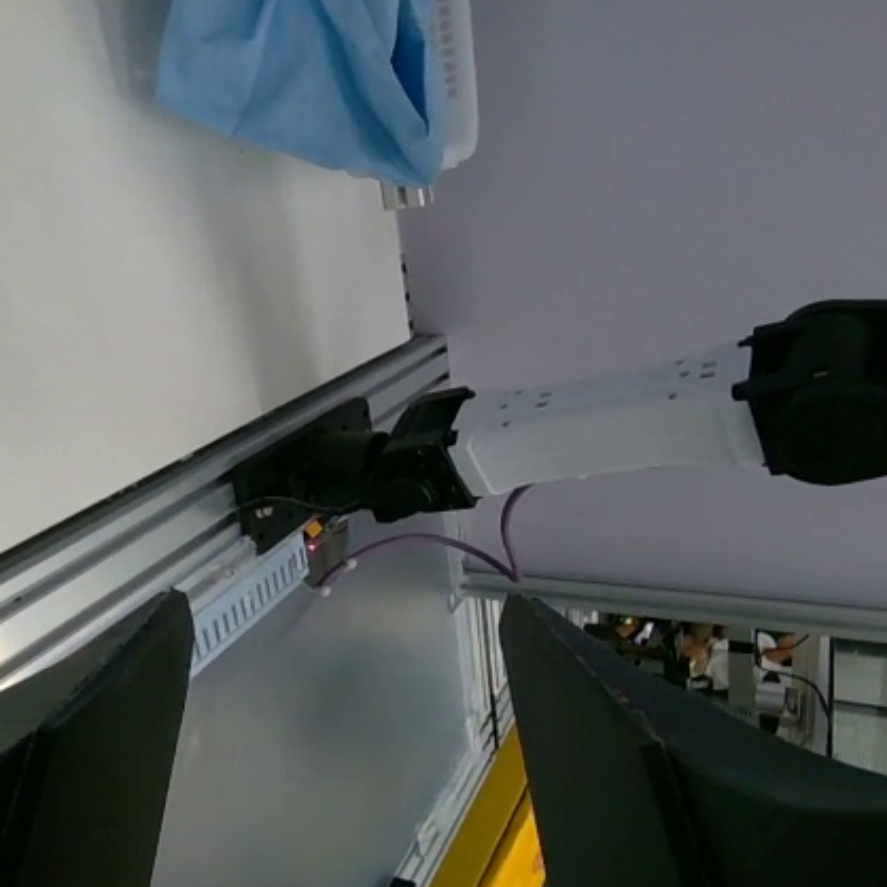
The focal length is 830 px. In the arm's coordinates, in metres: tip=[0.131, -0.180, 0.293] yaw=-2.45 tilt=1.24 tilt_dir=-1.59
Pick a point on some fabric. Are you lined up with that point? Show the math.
Fabric: pixel (308, 60)
Spot straight below the gripper: left of the image
Offset right in the image ≈ 0.280 m
Offset up in the image ≈ 0.235 m
Image right, in the arm's axes = (cos(yaw), sin(yaw)) = (cos(-2.45), sin(-2.45)) = (-0.770, -0.638)
Image up, in the arm's axes = (-sin(yaw), cos(yaw)) = (0.638, -0.770)
Move = offset right * image right + offset up * image up = 0.280 * (-0.770, -0.638) + 0.235 * (0.638, -0.770) = (-0.066, -0.360) m
New position = tip + move = (0.131, -0.180) + (-0.066, -0.360) = (0.065, -0.540) m
Distance to move = sqrt((-0.066)^2 + (-0.360)^2) = 0.366 m
Lined up (within 0.02 m)? 0.366 >= 0.02, so no
